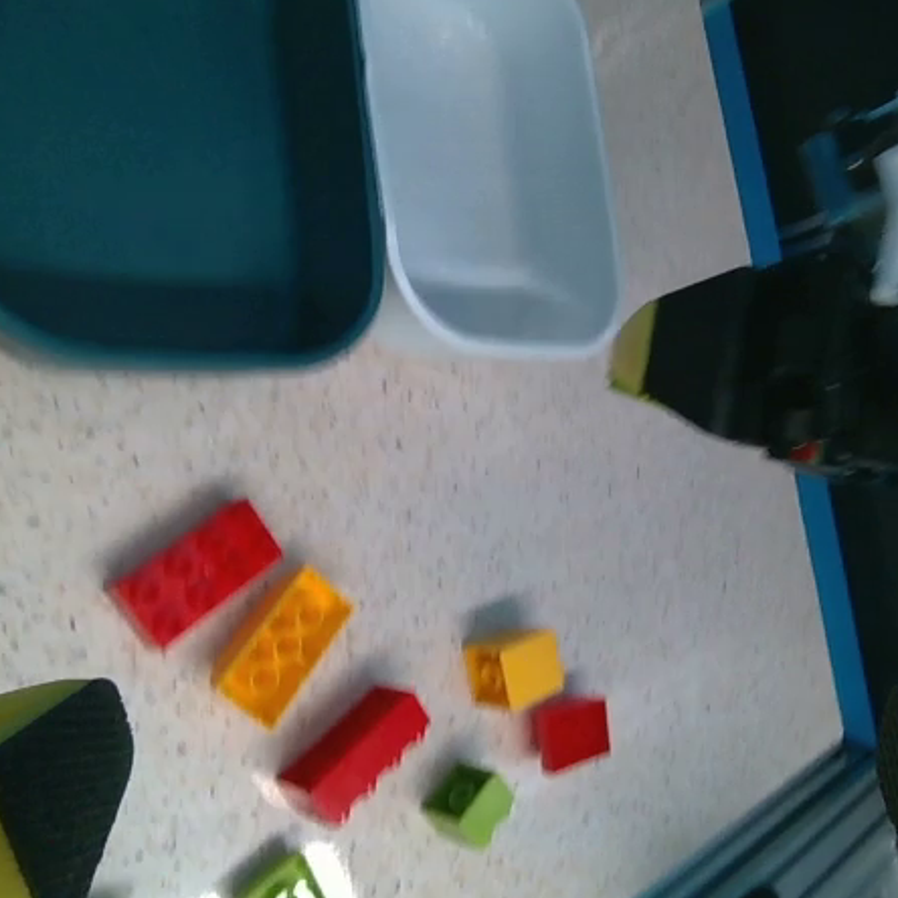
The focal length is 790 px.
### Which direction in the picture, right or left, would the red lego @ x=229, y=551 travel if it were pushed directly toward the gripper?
right

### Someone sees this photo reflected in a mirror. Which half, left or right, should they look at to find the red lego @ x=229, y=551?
right

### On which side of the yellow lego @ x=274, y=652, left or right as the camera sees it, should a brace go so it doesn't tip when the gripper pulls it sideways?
right

